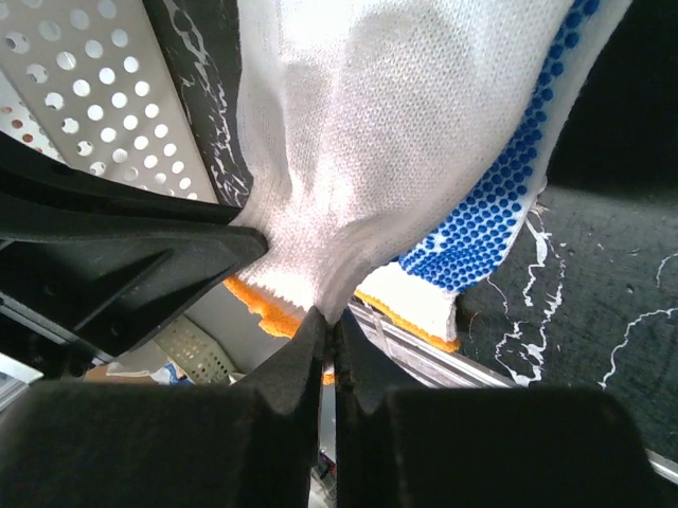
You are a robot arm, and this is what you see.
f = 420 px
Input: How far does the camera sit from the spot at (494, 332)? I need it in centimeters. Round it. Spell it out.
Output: twenty centimetres
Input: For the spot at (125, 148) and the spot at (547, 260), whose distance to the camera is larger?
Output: the spot at (125, 148)
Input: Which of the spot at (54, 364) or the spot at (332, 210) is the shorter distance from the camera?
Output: the spot at (332, 210)
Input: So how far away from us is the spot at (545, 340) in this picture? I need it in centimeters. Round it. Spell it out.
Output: eighteen centimetres
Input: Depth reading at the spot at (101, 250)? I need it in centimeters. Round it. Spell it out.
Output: fifteen centimetres
